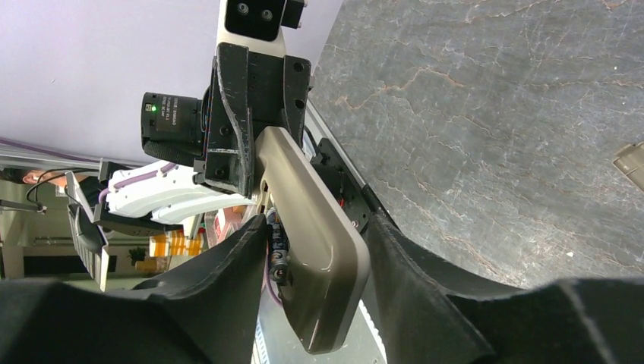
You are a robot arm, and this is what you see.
Tell me the sideways distance I'd have to cover to line up with the battery seen at (278, 240). Answer in millimeters.
left: 16 mm
